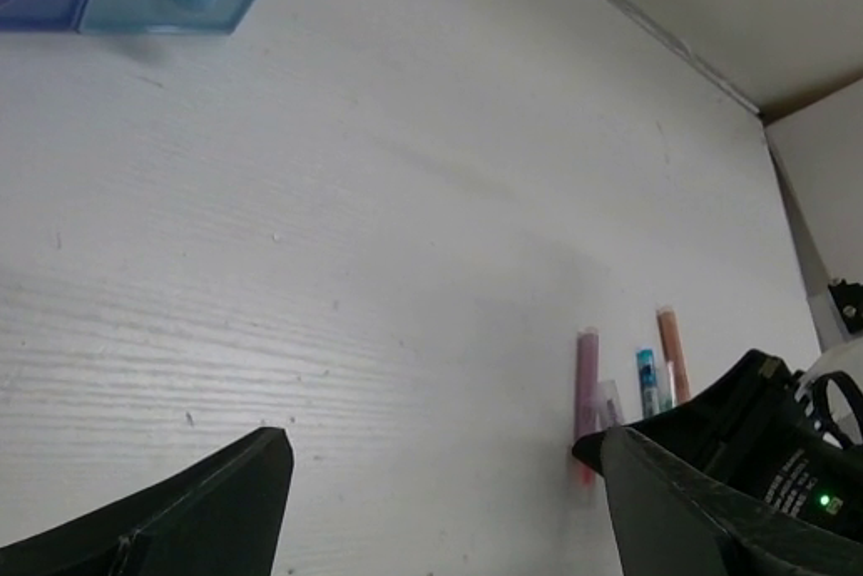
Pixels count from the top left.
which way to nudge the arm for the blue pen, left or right right
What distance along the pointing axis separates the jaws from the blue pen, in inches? 8.7
